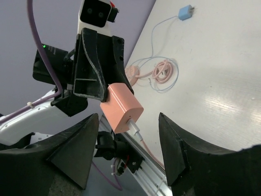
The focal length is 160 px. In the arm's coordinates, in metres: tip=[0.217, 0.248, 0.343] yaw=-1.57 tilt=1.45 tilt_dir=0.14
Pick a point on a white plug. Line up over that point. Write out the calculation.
White plug: at (134, 126)
Where the gripper would land: (253, 156)
Offset right in the picture ≈ -0.017 m
Offset up in the picture ≈ 0.000 m
Picture right, in the arm's axes = (cos(yaw), sin(yaw)) = (cos(-1.57), sin(-1.57)) = (0.001, -1.000)
Picture up, in the arm's axes = (-sin(yaw), cos(yaw)) = (1.000, 0.001)
Move = offset right · picture right + offset up · picture up = -0.017 · (0.001, -1.000) + 0.000 · (1.000, 0.001) = (0.000, 0.017) m
New position = tip + move = (0.217, 0.248) + (0.000, 0.017) = (0.217, 0.265) m
Distance to move = √(0.000² + 0.017²) = 0.017 m
Lined up to begin with (within 0.02 m)? 0.017 < 0.02, so yes
